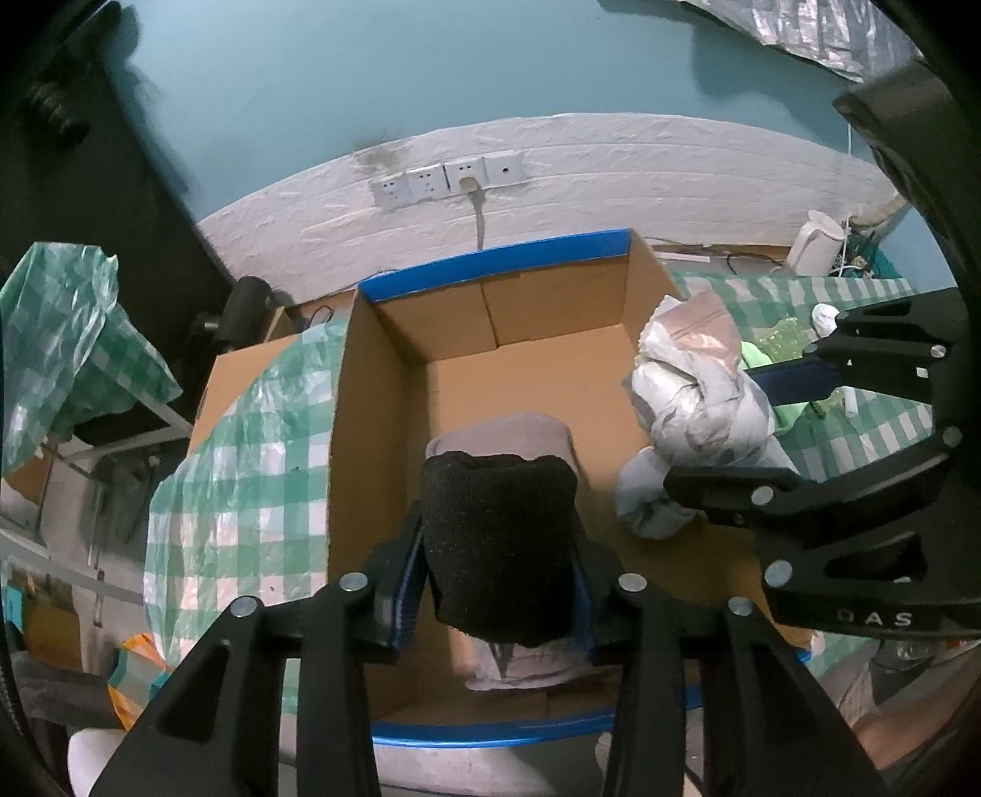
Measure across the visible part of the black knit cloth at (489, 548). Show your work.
Real span ≈ 3.7 cm
Edges: (423, 546), (571, 552)
Span in the image = √((571 - 423)² + (552 - 546)²) = 148 px
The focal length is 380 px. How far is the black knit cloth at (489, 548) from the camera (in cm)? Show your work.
Distance = focal length · real span / span in the image = 380 · 3.7 / 148 = 9.5 cm
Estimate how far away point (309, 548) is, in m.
0.29
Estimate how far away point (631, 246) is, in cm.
26.1
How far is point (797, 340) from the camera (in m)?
0.29
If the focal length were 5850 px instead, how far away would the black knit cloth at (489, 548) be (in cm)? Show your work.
Distance = focal length · real span / span in the image = 5850 · 3.7 / 148 = 146.2 cm
